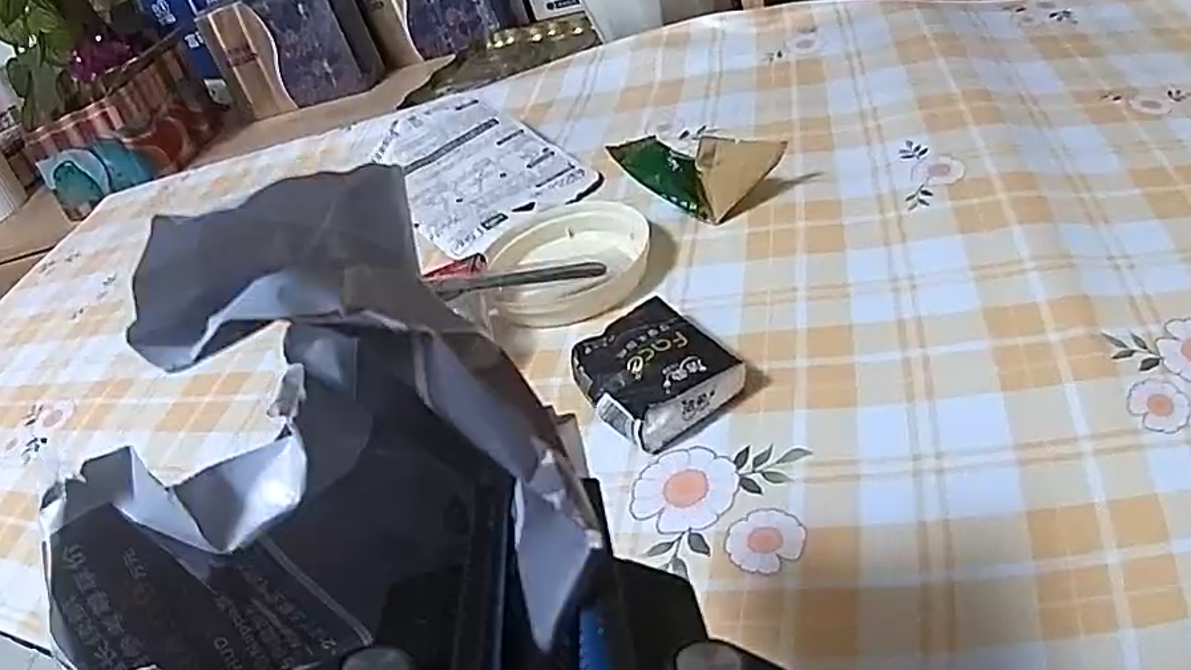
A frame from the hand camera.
**Which is further off, the black pack or the lid?**
the lid

**I'm curious how wide the black pack is.**
around 5.4cm

**Need to know the nearer one: the table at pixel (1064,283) or the green wrapper.**
the table

